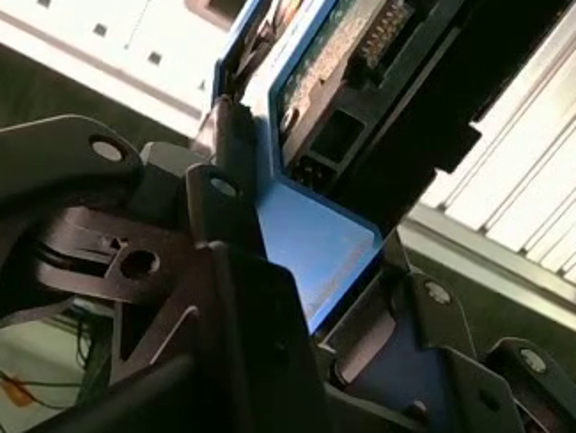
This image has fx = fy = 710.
What's the z-distance of the spot at pixel column 539, row 373 from the camera? (Unit: centimeters) Tell me briefly.
=> Roughly 12.6 cm from the viewpoint.
What's the z-distance of the spot at pixel column 96, row 169 from the camera? (Unit: centimeters) Tell me briefly.
=> Roughly 10.5 cm from the viewpoint.
What's the z-distance of the spot at pixel column 566, row 398 from the camera? (Unit: centimeters) Tell me briefly.
=> Roughly 12.2 cm from the viewpoint.
What's the z-distance of the spot at pixel column 266, row 314 from the camera? (Unit: centimeters) Tell me briefly.
=> Roughly 9.1 cm from the viewpoint.
What's the z-distance of the spot at pixel column 419, row 142 from the camera? (Unit: centimeters) Tell me briefly.
=> Roughly 13.3 cm from the viewpoint.
What's the z-distance of the spot at pixel column 160, row 299 from the camera? (Unit: centimeters) Tell me briefly.
=> Roughly 11.5 cm from the viewpoint.
